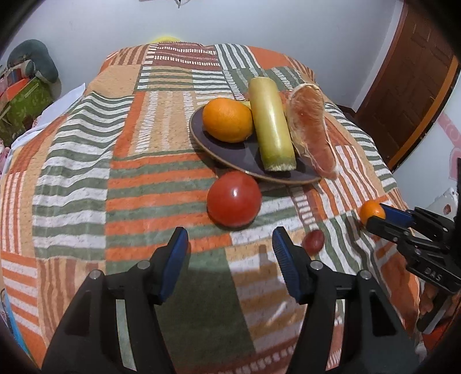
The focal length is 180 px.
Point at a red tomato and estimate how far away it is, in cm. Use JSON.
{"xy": [234, 199], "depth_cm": 13.7}
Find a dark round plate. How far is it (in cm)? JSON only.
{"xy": [242, 156], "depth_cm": 20.1}
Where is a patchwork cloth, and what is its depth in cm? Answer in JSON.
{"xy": [101, 188], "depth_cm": 14.8}
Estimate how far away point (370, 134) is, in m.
1.518
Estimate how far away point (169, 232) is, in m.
0.145
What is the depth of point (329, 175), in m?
0.169
